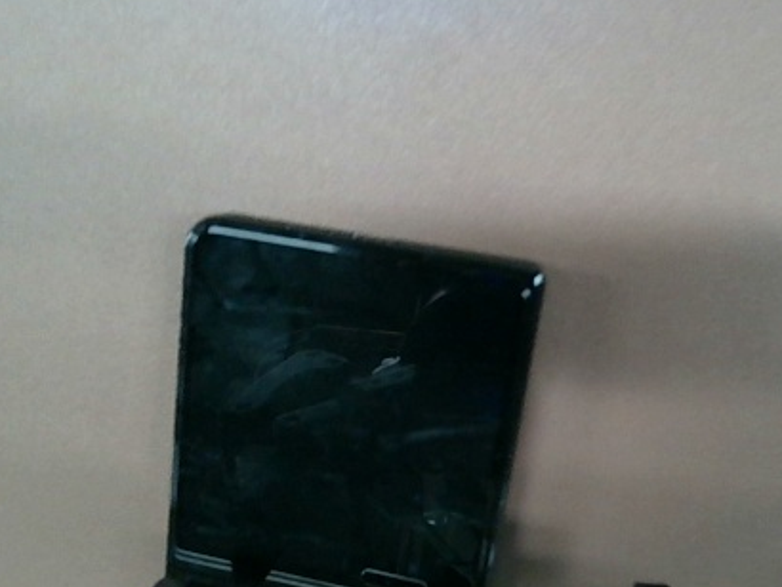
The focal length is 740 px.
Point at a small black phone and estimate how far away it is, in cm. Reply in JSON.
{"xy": [353, 372], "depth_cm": 14.7}
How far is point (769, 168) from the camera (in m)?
0.14
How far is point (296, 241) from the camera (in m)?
0.14
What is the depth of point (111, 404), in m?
0.17
